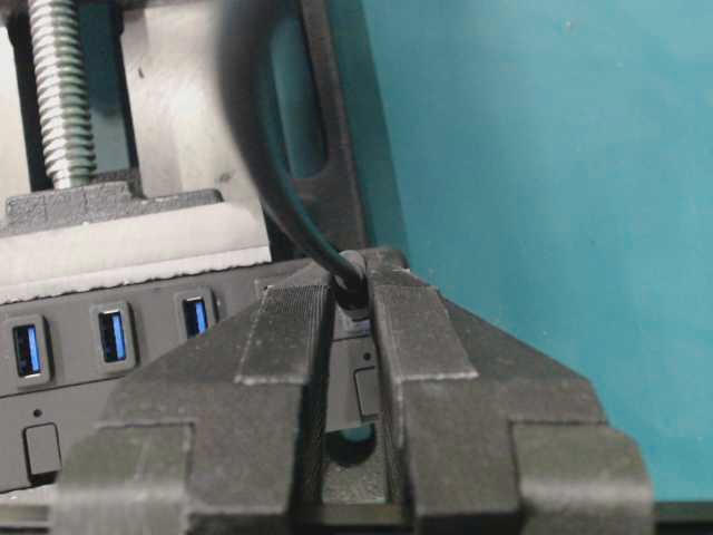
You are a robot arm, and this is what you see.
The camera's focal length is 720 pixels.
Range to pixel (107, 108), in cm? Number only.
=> 24.2
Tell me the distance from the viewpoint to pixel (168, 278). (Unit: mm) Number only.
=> 186
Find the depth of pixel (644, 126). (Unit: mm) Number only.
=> 257
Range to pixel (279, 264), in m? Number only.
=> 0.187
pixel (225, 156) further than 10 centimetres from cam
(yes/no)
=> yes
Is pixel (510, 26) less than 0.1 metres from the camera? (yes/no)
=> no
